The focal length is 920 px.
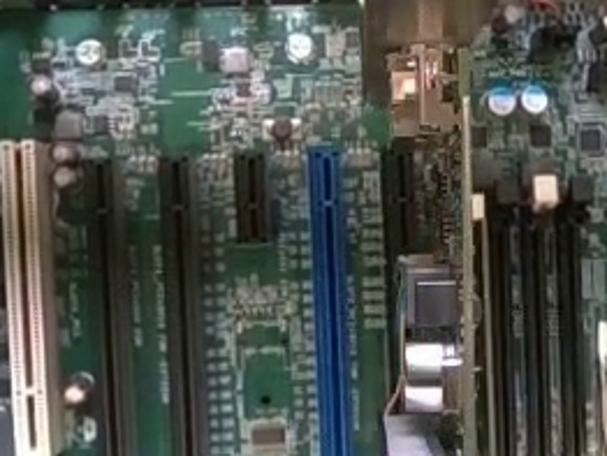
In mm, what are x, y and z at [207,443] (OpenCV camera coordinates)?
(-27, 60, 254)

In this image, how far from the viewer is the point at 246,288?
0.842 feet

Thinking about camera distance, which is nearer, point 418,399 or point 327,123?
point 418,399

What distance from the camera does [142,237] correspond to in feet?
0.84

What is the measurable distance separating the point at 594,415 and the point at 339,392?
7.5 cm

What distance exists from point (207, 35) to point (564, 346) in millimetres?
133

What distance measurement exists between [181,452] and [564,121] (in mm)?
143

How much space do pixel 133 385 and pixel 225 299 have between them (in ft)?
0.12

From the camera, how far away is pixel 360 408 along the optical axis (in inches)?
10.13

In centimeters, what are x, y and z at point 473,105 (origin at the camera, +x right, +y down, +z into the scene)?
(4.8, -3.4, 25.8)

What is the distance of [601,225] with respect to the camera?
259 millimetres

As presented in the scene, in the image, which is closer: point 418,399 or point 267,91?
point 418,399

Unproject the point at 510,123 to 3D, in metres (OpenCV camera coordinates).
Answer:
(0.059, -0.029, 0.259)

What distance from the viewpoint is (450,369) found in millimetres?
165

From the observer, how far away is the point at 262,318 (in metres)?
0.26

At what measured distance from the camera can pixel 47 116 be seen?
0.26 m

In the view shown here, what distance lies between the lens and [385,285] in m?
0.25

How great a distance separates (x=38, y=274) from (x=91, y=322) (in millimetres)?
21

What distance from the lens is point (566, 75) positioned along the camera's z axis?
0.26 m

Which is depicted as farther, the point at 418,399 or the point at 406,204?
the point at 406,204

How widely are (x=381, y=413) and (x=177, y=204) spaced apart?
0.08 meters
